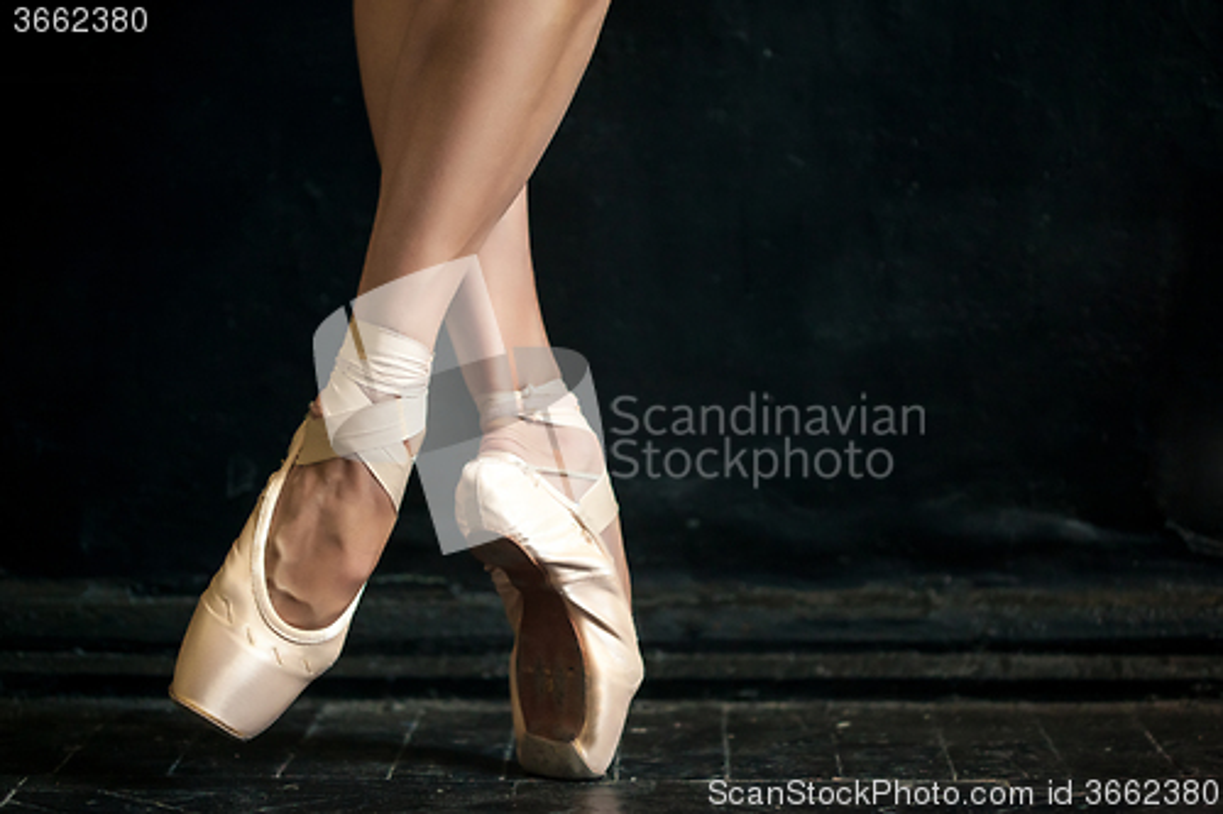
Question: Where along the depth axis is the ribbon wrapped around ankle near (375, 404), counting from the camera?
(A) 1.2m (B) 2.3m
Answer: (A)

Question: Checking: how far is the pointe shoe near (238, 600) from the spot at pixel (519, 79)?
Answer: 0.4m

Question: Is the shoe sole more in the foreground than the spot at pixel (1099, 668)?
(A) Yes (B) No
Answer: (A)

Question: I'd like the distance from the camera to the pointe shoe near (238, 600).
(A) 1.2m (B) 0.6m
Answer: (A)

